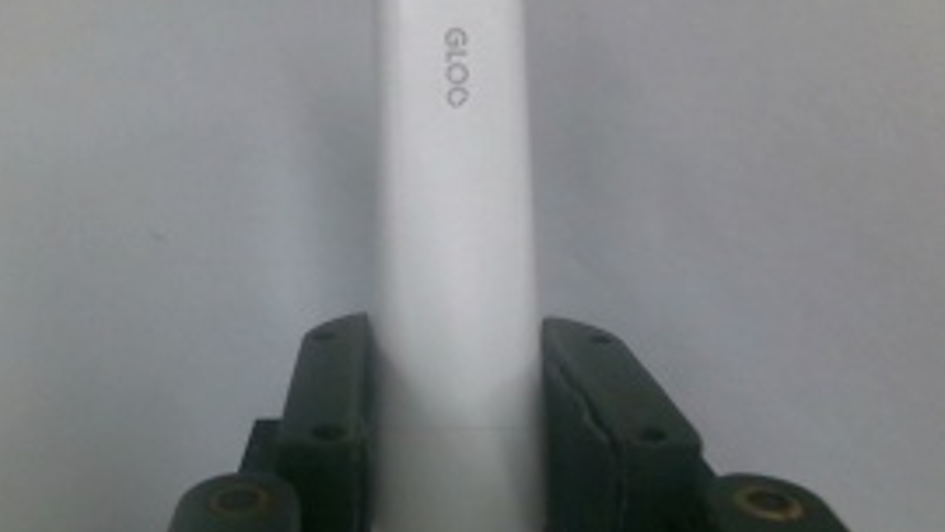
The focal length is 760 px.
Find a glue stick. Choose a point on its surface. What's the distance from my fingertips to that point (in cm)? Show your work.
Where the fingertips would meet: at (447, 376), depth ≈ 11.2 cm
Glue stick: at (453, 229), depth ≈ 9.1 cm
Ahead = object depth - fingertip depth = 9.1 - 11.2 = -2.1 cm
Right of the fingertips ≈ -0.1 cm
Down from the fingertips ≈ -1.9 cm
Straight-line distance = sqrt(ahead^2 + right^2 + down^2) = sqrt((-2.1)^2 + (-0.1)^2 + (-1.9)^2) = 2.8 cm
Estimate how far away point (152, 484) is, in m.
0.132
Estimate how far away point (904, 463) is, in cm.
13.1
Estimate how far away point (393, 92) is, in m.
0.094
